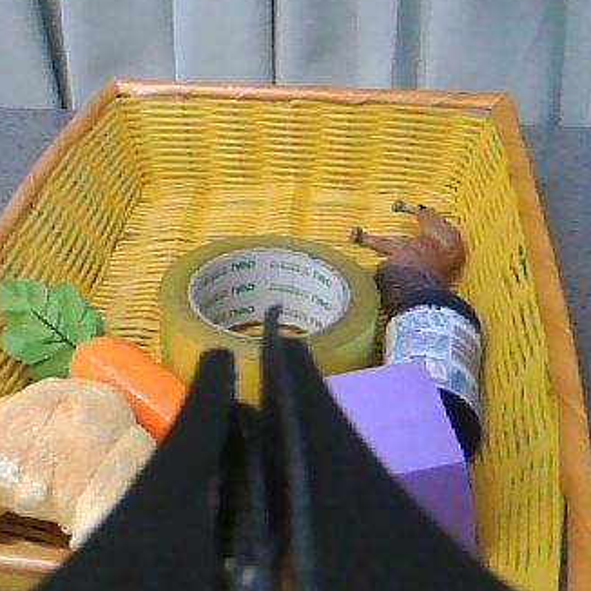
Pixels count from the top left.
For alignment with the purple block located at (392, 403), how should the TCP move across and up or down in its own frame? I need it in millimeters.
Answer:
56 right, 139 down
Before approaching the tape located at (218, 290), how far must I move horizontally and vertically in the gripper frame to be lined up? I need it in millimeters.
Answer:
16 left, 157 down
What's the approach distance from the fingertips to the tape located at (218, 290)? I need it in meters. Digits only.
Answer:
0.326
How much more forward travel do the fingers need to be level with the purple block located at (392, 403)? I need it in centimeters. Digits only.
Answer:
20.1
